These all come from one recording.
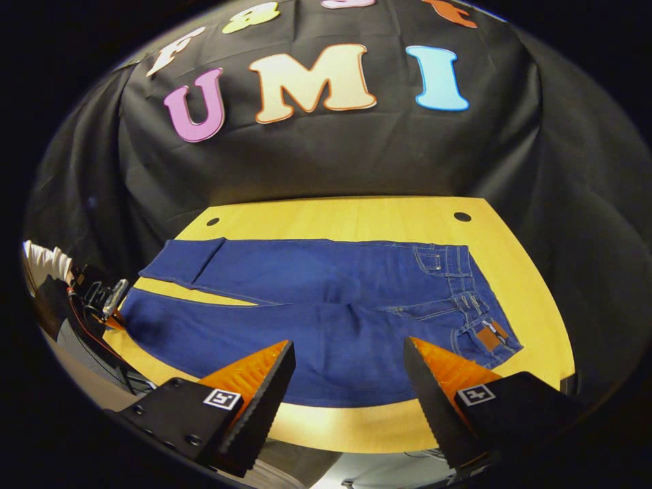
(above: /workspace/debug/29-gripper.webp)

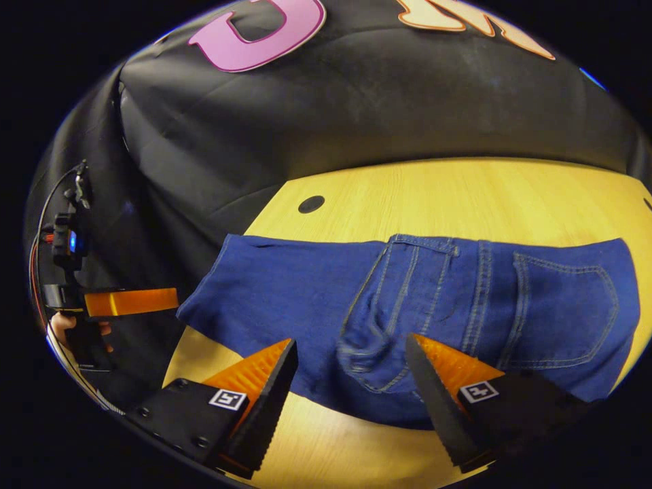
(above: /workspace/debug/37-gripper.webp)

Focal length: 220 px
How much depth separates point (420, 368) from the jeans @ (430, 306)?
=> 0.074 m
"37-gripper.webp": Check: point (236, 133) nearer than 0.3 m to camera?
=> No
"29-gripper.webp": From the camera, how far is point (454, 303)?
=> 0.320 m
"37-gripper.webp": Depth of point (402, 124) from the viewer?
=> 0.356 m
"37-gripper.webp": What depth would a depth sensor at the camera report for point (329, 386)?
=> 0.164 m
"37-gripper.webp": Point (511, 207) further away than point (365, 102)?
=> No
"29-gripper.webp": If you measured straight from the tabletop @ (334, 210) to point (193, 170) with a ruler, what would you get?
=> 0.574 m
